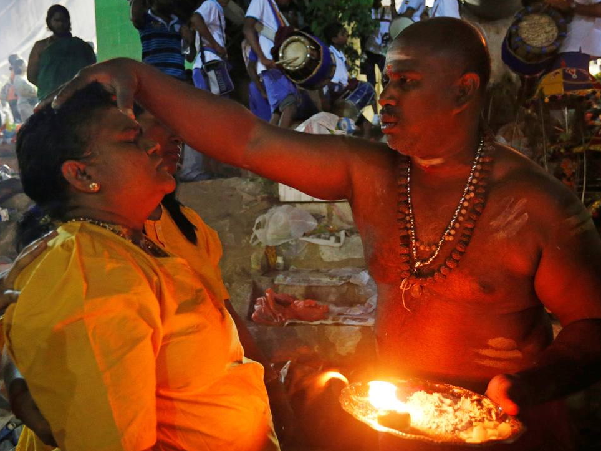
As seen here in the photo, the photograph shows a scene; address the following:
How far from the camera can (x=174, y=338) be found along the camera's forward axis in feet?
4.76

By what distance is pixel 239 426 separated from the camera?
5.30 feet

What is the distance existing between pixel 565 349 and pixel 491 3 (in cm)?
837

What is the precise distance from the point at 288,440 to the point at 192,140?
3.12 m

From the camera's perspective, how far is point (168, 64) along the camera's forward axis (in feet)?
23.0

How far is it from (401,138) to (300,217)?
4.61 metres

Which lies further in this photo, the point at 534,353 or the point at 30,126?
the point at 534,353

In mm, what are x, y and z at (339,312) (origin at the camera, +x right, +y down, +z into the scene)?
(416, 939, 5409)

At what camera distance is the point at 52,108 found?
1585mm

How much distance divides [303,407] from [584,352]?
3.22 ft

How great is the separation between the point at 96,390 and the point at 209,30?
7.10 metres

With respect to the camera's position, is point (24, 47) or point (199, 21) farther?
point (24, 47)

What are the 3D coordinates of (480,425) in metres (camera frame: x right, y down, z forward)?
(0.58, 0.64, 1.62)

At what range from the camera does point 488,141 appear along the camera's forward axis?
202cm

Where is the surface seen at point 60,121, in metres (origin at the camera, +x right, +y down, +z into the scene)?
(-0.75, -0.32, 1.56)

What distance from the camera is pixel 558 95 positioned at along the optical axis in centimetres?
685

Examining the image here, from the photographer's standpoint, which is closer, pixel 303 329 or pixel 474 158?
pixel 474 158

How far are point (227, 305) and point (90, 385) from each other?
1.34 meters

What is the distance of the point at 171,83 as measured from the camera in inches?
77.1

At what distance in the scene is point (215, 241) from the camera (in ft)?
8.23

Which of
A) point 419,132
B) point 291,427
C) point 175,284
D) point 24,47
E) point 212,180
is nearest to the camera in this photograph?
point 175,284

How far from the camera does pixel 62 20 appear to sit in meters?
7.10

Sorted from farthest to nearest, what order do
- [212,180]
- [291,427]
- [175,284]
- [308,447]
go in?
1. [212,180]
2. [308,447]
3. [291,427]
4. [175,284]
